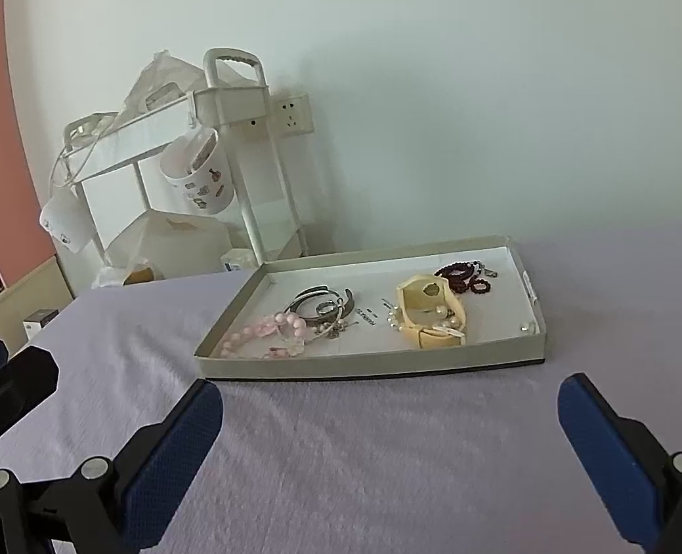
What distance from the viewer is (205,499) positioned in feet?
0.768

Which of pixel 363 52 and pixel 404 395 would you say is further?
pixel 363 52

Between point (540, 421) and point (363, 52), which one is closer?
point (540, 421)

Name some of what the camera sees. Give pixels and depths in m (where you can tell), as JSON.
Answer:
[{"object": "pink bead bracelet", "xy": [266, 330]}, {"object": "dark red bead bracelet", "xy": [464, 277]}, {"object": "white wire rack", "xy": [181, 128]}, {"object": "lilac tablecloth", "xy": [392, 494], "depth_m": 0.214}, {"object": "shallow white tray", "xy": [372, 364], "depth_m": 0.302}]

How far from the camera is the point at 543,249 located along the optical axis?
0.425 metres

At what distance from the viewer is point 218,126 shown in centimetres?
55.1

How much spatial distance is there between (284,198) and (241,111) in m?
0.228

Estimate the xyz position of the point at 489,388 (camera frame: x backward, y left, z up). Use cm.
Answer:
(-27.0, -10.5, -8.2)

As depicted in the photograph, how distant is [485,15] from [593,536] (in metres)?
0.808

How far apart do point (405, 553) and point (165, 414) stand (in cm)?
24.0

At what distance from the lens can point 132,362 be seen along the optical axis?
409 millimetres

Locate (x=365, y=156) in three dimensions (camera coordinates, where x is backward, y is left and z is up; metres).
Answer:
(-0.809, -0.049, 0.249)

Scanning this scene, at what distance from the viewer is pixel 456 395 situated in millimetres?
272

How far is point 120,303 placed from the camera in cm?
57.0

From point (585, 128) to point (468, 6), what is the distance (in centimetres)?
34.4

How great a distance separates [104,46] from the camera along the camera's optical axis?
79.4 centimetres

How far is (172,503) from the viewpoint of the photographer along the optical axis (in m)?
0.077
